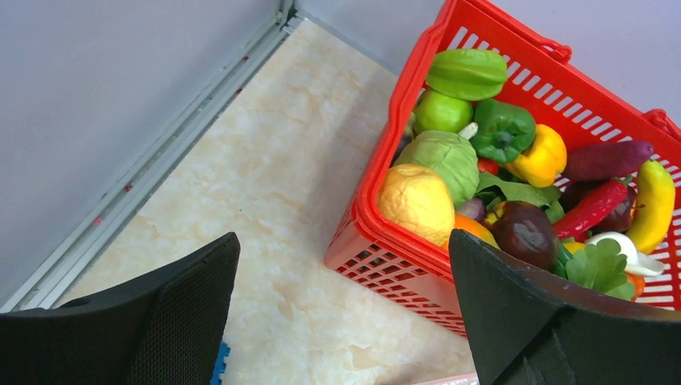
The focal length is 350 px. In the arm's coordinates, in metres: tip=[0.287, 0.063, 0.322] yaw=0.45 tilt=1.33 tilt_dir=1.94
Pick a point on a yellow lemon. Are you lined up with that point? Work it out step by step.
Yellow lemon: at (414, 198)
Going straight down, the gripper lands at: (260, 315)
Gap right in the picture ~ 0.080 m
Gap up in the picture ~ 0.062 m
Picture right, in the arm's axes = (cos(yaw), sin(yaw)) = (cos(0.45), sin(0.45)) = (0.900, 0.435)
Picture up, in the arm's axes = (-sin(yaw), cos(yaw)) = (-0.435, 0.900)
Move = gap right * picture right + gap up * picture up = 0.080 * (0.900, 0.435) + 0.062 * (-0.435, 0.900) = (0.045, 0.091) m
Target = tip + move = (0.287, 0.063) + (0.045, 0.091) = (0.332, 0.154) m
Distance to move = sqrt(0.045**2 + 0.091**2) = 0.102 m
Lined up (within 0.02 m)? 0.102 >= 0.02, so no
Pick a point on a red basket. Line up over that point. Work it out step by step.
Red basket: at (564, 99)
Going straight down, the gripper lands at: (260, 315)
Gap right in the picture ~ 0.320 m
Gap up in the picture ~ 0.245 m
Picture right, in the arm's axes = (cos(yaw), sin(yaw)) = (cos(0.45), sin(0.45)) = (0.900, 0.435)
Picture up, in the arm's axes = (-sin(yaw), cos(yaw)) = (-0.435, 0.900)
Move = gap right * picture right + gap up * picture up = 0.320 * (0.900, 0.435) + 0.245 * (-0.435, 0.900) = (0.181, 0.360) m
Target = tip + move = (0.287, 0.063) + (0.181, 0.360) = (0.468, 0.423) m
Distance to move = sqrt(0.181**2 + 0.360**2) = 0.403 m
Lined up before moving (within 0.02 m)? 0.403 >= 0.02, so no
